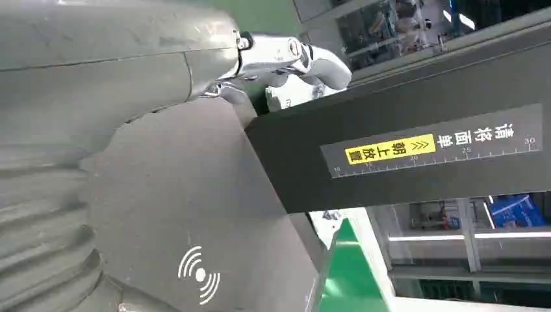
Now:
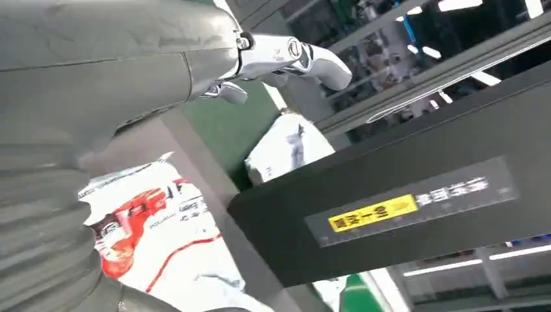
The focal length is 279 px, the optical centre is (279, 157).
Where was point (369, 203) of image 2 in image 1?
[388, 138]
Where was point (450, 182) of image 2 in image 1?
[477, 126]
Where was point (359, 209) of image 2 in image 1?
[377, 144]
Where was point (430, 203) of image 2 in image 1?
[451, 146]
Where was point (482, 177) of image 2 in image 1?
[510, 124]
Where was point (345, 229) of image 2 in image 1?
[360, 163]
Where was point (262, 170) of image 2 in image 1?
[281, 100]
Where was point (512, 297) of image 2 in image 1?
[484, 272]
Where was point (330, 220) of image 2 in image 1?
[346, 151]
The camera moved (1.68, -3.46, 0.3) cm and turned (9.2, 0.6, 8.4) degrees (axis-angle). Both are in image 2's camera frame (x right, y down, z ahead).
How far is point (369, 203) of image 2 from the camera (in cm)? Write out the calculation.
Same point in image 1: (388, 138)
Lens distortion: small
Without the rotation = (388, 138) rotated by (-9.2, -0.6, -8.4) degrees = (384, 167)
Parallax in y = 167 - 203 = -36 px
Pixels from centre = 167 - 157 = 10 px
Depth = (focal length * move down - pixels from centre * move ahead) / parallax = (279 * (-3.46) - 10 * 0.3) / (-36) = (-965.34 - 3) / (-36) = -968.34 / (-36) = 26.9 cm
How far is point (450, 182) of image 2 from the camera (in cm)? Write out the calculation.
Same point in image 1: (477, 126)
Lens distortion: small
Without the rotation = (477, 126) rotated by (-9.2, -0.6, -8.4) degrees = (467, 143)
Parallax in y = 143 - 182 = -39 px
Pixels from centre = 143 - 157 = -14 px
Depth = (focal length * move down - pixels from centre * move ahead) / parallax = (279 * (-3.46) - (-14) * 0.3) / (-39) = (-965.34 - (-4.2)) / (-39) = -961.14 / (-39) = 24.6 cm
